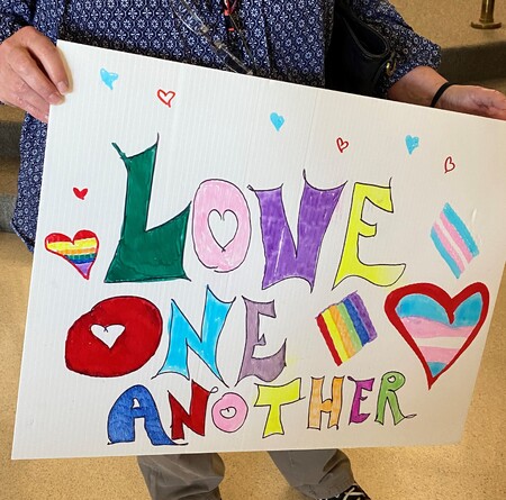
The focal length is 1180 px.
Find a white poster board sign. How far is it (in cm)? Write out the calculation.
Location: (253, 265)
Edge pixels: (34, 279), (503, 252)
Size in pixels = sqrt((503 - 34)^2 + (279 - 252)^2) = 470 px
Real size: about 66.0 cm
Distance = focal length * real size / size in pixels = 1180 * 66.0 / 470 = 165.7 cm
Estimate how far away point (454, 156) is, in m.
1.696
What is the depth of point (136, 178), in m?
1.552
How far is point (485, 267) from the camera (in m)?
1.783
